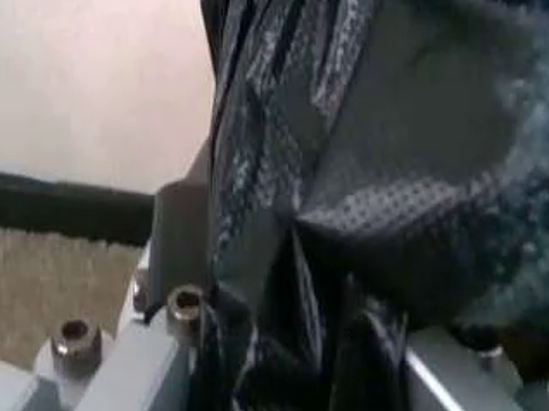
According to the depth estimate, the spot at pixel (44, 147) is 17.3 in from the camera.
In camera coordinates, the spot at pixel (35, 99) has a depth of 16.0 in.
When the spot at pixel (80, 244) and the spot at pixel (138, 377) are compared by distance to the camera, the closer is the spot at pixel (138, 377).
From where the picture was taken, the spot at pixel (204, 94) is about 17.3 in away.
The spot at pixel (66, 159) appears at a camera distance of 17.7 in.
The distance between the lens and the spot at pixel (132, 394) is 2.9 in.
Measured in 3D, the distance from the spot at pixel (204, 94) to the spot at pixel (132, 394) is 14.8 in.
